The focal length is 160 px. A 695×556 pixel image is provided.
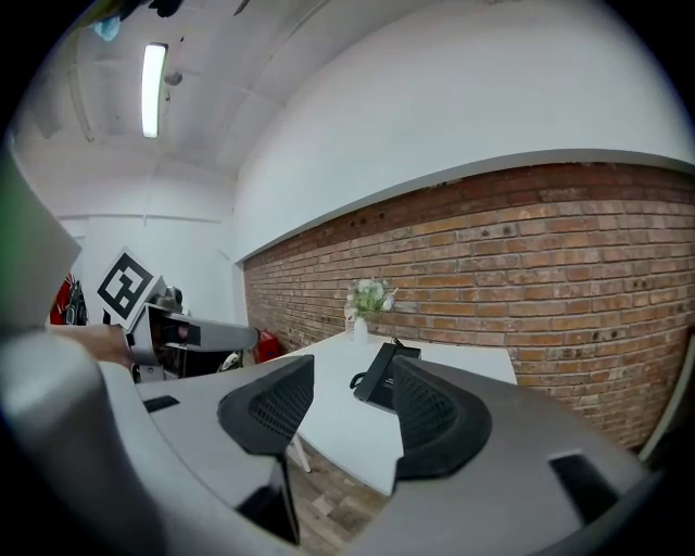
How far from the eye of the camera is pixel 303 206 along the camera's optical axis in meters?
1.027

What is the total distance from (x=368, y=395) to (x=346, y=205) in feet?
2.604

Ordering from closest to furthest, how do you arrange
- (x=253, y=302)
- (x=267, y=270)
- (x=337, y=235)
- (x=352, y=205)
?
(x=352, y=205) < (x=337, y=235) < (x=267, y=270) < (x=253, y=302)

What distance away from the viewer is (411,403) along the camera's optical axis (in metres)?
0.074

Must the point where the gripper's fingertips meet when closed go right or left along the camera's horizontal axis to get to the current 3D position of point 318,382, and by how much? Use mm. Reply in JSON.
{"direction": "left", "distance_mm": 84}

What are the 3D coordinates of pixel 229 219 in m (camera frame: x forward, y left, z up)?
(2.476, 2.113, 1.023)

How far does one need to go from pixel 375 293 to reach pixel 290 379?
600mm

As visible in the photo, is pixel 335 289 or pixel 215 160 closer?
pixel 335 289

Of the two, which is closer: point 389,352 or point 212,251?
point 389,352

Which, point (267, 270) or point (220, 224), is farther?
point (220, 224)

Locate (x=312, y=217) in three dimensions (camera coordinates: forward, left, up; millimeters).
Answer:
(967, 220, 367)

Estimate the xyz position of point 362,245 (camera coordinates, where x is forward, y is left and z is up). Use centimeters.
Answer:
(90.3, -7.9, 17.4)

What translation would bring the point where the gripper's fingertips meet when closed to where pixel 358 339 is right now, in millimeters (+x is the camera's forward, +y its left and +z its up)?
(633, -58, -239)

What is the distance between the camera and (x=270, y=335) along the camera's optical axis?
1.537 m

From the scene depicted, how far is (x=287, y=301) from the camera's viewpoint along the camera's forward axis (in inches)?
58.41

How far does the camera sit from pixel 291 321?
56.94 inches

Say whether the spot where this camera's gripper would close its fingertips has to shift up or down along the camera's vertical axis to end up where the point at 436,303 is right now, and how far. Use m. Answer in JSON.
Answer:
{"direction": "down", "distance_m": 0.061}

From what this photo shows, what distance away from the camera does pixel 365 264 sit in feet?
2.923

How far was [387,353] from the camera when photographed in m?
0.450

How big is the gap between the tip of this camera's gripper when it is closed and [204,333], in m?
0.136

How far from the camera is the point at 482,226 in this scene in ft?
1.699

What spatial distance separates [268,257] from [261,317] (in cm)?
84.0

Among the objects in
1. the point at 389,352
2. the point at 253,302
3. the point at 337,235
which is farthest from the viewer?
the point at 253,302

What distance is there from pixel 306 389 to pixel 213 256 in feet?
10.298

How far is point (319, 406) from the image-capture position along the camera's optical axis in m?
0.348

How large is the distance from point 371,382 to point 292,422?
1.216 feet

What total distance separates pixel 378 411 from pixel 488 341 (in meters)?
0.519
